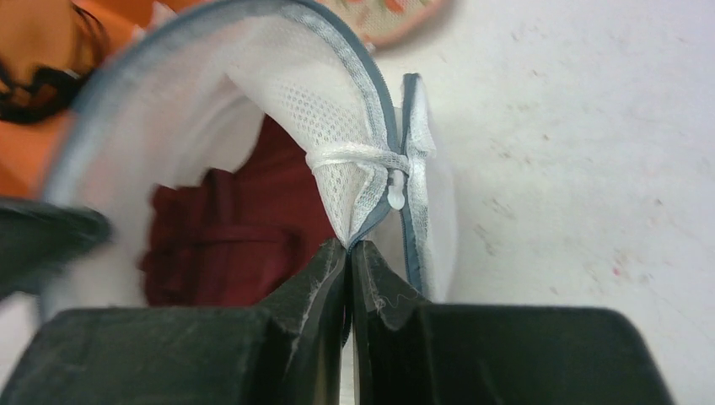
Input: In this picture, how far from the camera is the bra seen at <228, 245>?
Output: 21.4 centimeters
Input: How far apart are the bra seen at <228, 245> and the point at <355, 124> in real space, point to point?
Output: 11.2 centimeters
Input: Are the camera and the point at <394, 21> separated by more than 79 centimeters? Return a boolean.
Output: False
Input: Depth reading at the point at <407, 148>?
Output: 15.7 centimeters
